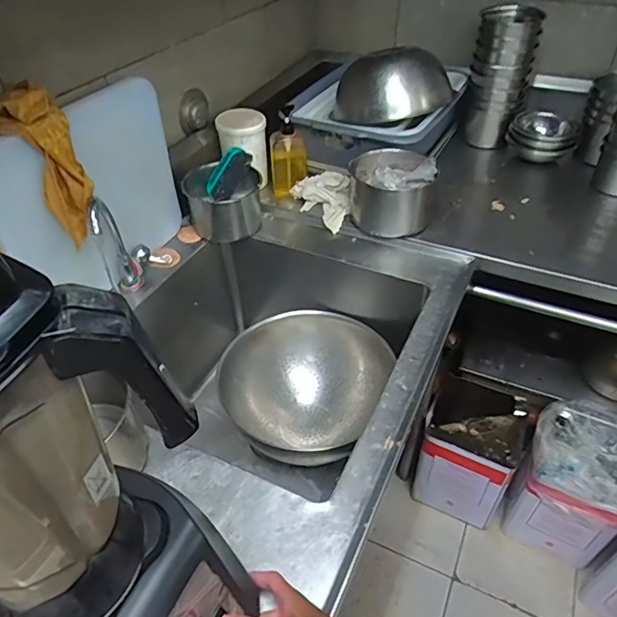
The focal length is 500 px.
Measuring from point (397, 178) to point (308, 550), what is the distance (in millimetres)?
769

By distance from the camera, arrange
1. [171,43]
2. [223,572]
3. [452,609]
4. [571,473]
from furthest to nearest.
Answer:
[452,609]
[571,473]
[171,43]
[223,572]

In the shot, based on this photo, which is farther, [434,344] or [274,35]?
[274,35]

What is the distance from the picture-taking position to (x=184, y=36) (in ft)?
3.55

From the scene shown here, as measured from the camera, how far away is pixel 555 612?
4.363ft

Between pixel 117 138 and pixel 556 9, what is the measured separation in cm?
113.5

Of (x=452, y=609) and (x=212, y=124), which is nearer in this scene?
(x=212, y=124)

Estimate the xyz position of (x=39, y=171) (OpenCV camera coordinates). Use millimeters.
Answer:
(-416, -212, 770)

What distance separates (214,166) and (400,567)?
1.17m

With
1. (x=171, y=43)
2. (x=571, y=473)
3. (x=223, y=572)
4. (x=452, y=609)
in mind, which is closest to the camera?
(x=223, y=572)

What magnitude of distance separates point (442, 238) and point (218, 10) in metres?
0.73

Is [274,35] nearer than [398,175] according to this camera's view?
No

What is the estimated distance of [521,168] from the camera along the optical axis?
1333mm

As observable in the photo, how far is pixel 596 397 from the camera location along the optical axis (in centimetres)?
140.4

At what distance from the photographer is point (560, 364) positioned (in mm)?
1490

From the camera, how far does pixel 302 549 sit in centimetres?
64.1

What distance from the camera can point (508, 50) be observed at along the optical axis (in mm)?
1229

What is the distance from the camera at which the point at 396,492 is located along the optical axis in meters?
1.54

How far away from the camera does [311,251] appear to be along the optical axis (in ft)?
3.61

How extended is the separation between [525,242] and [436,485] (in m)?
0.73

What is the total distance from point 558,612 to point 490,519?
0.895ft

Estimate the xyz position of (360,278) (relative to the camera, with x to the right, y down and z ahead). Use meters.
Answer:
(0.114, -0.066, 1.092)

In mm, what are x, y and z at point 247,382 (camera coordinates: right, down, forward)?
(-135, 163, 1106)
